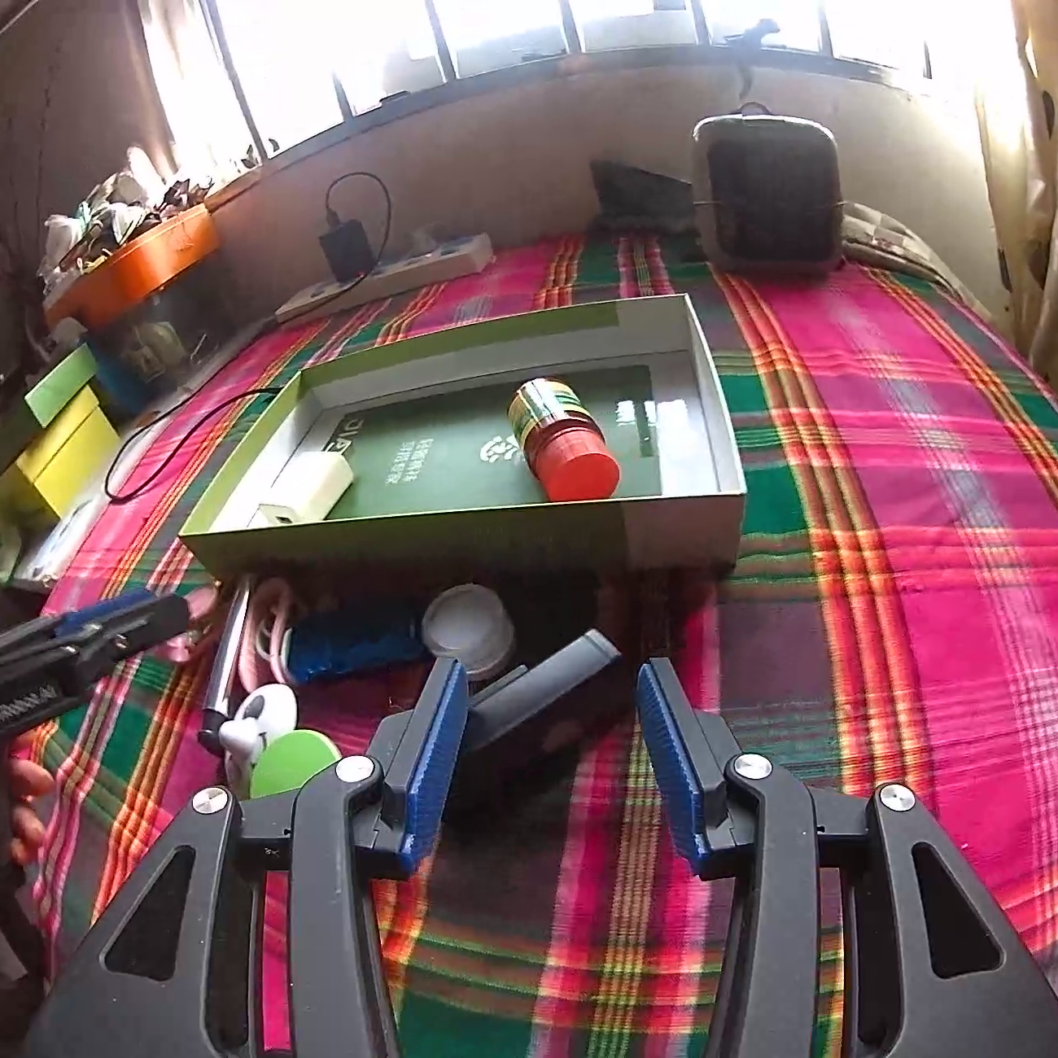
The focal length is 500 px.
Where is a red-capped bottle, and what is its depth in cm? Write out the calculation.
Pixel: (564, 440)
Edge pixels: (526, 461), (597, 424)
Size in pixels = sqrt((597 - 526)^2 + (461 - 424)^2) = 80 px
Real size ≈ 3.0 cm
Distance = focal length * real size / size in pixels = 500 * 3.0 / 80 = 18.8 cm
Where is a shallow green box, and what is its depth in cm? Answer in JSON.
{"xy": [405, 546], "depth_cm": 17.3}
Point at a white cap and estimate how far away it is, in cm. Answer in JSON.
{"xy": [470, 627], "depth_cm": 15.1}
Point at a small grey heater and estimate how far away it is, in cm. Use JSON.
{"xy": [767, 196], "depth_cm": 27.2}
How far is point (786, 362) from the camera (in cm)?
23.7
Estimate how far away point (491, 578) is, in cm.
18.2
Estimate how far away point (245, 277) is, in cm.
54.6
